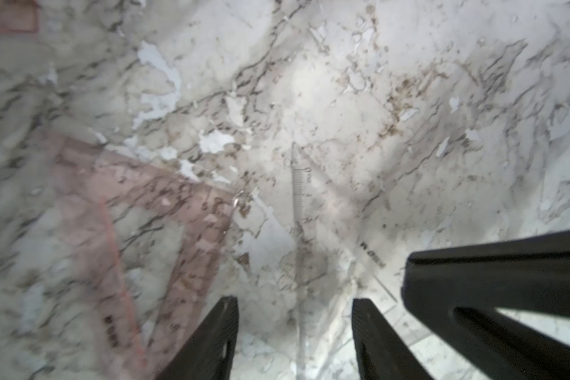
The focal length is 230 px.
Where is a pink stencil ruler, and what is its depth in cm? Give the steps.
Location: (101, 179)
Opposite edges: (95, 332), (145, 164)
Apparent size = √((145 − 95)² + (332 − 164)²) = 175 px
Physical size ≈ 6.3 cm
Distance from the camera = focal length × physical size / apparent size = 230 × 6.3 / 175 = 8.3 cm
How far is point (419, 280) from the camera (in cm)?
7.6
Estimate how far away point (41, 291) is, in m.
0.083
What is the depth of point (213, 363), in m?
0.071
